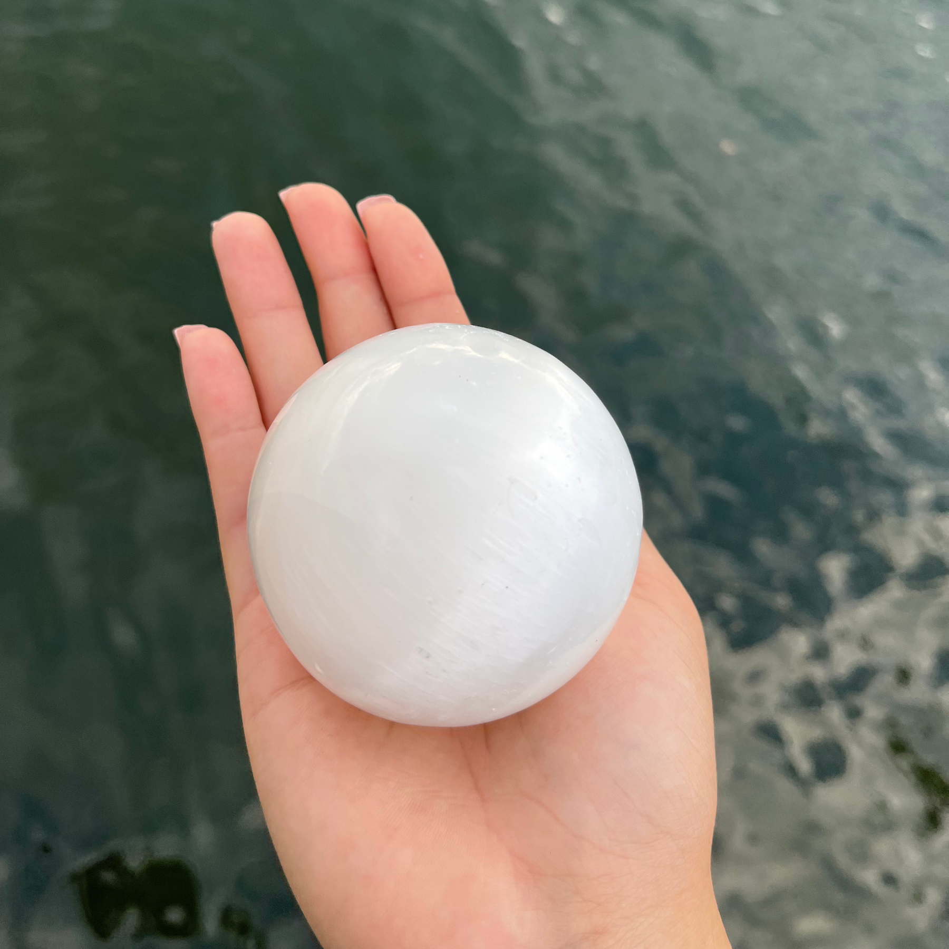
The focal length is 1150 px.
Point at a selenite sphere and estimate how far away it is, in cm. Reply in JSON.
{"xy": [444, 523], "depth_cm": 21.2}
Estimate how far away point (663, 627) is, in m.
0.258
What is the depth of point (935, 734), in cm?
29.8
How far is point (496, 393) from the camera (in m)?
0.220
